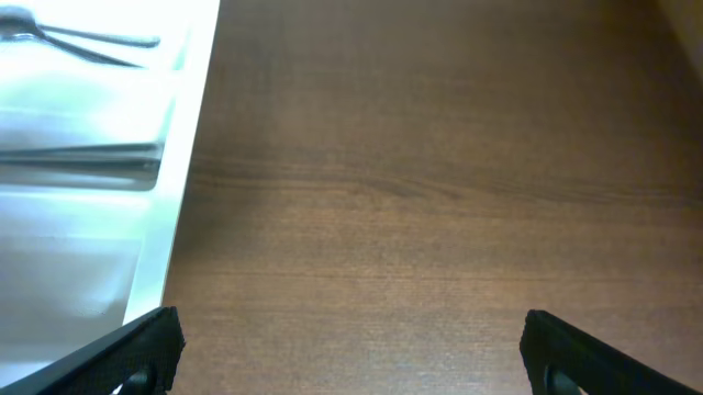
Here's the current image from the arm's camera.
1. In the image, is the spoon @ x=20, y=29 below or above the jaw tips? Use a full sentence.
The spoon @ x=20, y=29 appears above the jaw tips in the image.
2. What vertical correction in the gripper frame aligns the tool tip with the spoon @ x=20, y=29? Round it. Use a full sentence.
The up/down move of the end effector in its own frame that lines it up with the spoon @ x=20, y=29 is 8 cm up.
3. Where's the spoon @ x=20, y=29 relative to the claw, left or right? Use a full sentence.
Horizontally, the spoon @ x=20, y=29 is offset from the gripper to the left.
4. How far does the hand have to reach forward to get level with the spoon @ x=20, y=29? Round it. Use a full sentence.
The approach-axis offset between the TCP and the spoon @ x=20, y=29 is 26 cm.
